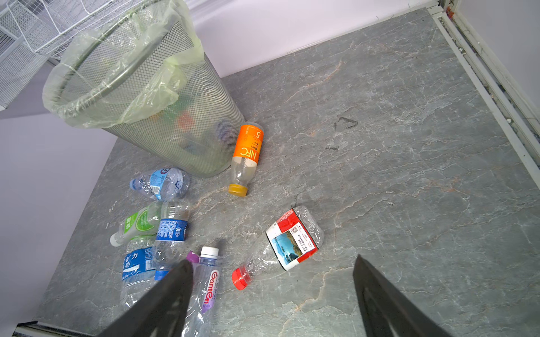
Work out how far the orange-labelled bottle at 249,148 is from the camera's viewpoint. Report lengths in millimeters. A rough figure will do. 419mm or so.
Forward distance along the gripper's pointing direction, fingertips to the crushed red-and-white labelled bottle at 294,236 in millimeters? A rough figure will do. It's 171mm.
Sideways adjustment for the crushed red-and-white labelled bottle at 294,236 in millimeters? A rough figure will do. 40mm to the right, approximately.
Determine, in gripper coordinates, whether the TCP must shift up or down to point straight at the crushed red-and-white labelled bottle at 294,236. It's down.
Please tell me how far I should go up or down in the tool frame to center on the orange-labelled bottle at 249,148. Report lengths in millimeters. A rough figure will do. Move 76mm down.
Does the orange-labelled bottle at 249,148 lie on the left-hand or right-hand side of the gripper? Going by the photo, left.
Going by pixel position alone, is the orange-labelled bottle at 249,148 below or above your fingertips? In the image, the orange-labelled bottle at 249,148 is above the fingertips.
